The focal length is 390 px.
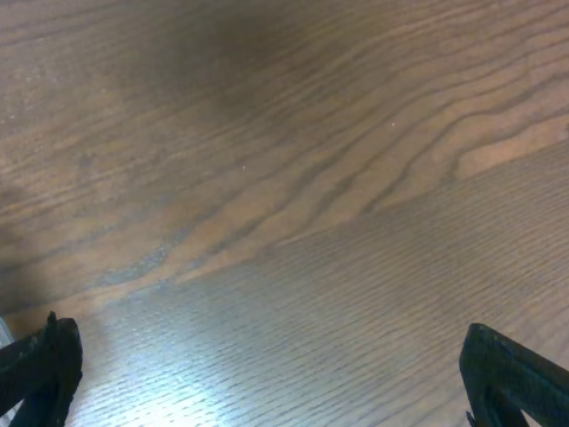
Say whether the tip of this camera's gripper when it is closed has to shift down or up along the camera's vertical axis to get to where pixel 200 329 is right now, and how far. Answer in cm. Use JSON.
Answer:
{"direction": "down", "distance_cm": 4.6}

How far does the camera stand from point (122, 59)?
265 millimetres

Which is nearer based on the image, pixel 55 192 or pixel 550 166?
pixel 55 192

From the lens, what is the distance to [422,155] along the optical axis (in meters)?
0.292

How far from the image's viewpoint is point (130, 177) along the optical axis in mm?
263

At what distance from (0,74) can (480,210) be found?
1.176ft

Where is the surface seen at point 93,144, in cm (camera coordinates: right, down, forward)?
(-13.3, -4.8, 26.1)

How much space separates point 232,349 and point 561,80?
12.89 inches

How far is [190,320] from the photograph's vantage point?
0.265 m

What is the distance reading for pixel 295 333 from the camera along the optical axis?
0.275m

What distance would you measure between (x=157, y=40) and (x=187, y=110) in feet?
0.180

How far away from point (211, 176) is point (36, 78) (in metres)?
0.138

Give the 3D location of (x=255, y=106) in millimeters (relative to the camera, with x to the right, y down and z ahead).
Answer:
(-21, -77, 277)

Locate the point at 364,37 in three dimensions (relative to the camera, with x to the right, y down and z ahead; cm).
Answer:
(6.0, -13.2, 28.9)

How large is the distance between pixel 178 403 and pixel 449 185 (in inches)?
9.91

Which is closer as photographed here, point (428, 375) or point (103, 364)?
point (103, 364)

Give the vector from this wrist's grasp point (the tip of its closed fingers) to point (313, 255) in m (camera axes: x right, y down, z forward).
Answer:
(0.024, -0.004, 0.183)

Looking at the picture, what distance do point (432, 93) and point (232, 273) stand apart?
201mm

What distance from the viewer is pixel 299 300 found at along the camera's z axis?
276 mm

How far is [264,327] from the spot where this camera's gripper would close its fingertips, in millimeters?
183

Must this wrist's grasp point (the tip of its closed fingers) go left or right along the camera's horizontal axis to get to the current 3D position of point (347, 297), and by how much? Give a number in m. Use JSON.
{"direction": "right", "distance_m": 0.049}

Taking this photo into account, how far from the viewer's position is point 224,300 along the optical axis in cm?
26.9

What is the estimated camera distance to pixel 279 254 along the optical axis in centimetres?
27.5

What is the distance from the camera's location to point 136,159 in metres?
0.264
